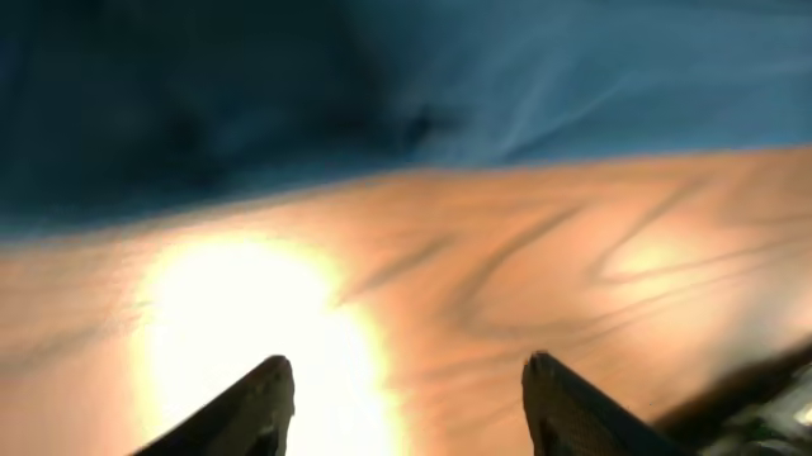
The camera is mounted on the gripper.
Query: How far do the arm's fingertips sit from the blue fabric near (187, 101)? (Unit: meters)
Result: 0.110 m
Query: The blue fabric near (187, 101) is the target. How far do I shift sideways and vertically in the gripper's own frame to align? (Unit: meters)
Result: 0.072 m left, 0.051 m up
